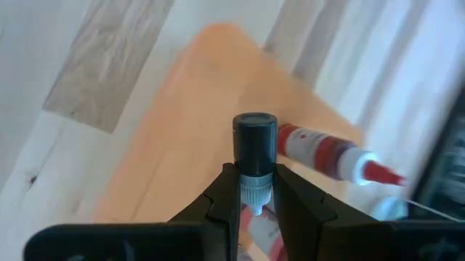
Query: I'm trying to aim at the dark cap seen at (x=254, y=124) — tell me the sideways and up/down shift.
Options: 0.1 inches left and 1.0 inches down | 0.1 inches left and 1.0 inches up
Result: 0.1 inches left and 1.0 inches up
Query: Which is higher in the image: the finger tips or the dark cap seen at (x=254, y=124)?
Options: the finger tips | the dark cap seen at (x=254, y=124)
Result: the dark cap seen at (x=254, y=124)
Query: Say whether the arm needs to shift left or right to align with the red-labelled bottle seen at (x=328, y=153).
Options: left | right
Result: right
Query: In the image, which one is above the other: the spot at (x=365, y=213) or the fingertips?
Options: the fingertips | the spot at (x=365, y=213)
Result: the fingertips
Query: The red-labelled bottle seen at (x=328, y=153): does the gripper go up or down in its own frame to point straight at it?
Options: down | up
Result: down
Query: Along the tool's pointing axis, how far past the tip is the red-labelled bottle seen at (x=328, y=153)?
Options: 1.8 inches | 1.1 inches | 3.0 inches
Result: 3.0 inches
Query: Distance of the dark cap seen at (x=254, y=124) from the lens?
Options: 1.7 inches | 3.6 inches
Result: 3.6 inches
